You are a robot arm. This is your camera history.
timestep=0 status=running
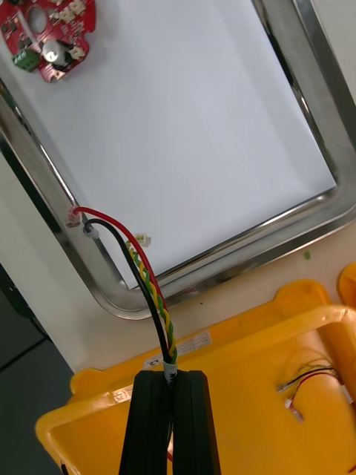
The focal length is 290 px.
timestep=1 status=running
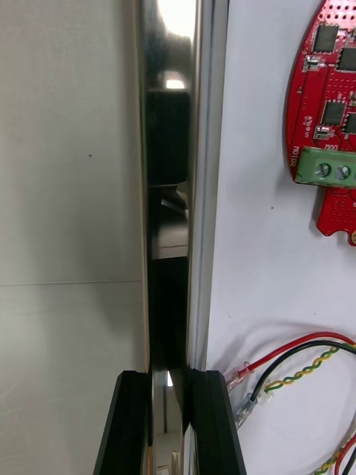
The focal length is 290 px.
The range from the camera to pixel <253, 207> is 105 mm.
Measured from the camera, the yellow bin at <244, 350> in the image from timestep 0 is 229 mm away.
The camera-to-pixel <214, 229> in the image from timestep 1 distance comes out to 108 mm.
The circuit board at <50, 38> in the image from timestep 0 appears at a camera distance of 237 mm.
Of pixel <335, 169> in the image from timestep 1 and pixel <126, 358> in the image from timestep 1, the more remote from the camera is pixel <126, 358> in the image from timestep 1.
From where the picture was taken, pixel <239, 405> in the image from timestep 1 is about 139 mm away.
